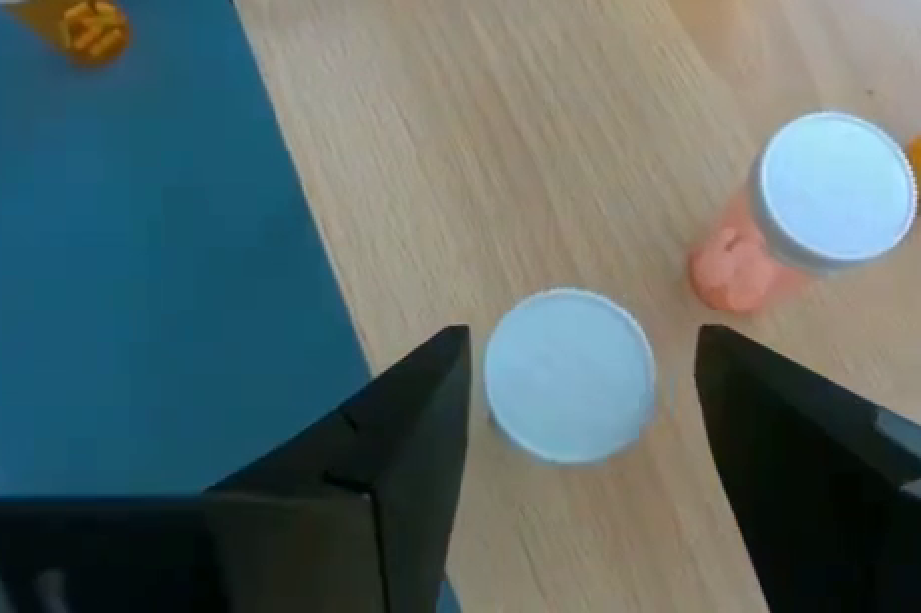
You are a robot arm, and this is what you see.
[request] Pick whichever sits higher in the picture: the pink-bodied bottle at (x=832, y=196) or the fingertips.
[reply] the pink-bodied bottle at (x=832, y=196)
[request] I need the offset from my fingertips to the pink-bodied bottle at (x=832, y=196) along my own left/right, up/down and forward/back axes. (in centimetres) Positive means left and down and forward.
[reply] -3.7, -2.7, 0.6
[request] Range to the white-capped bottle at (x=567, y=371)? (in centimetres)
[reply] 9.8
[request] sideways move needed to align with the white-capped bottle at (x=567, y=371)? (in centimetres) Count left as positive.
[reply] 0.6
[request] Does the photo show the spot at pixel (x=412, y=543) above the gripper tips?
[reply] no
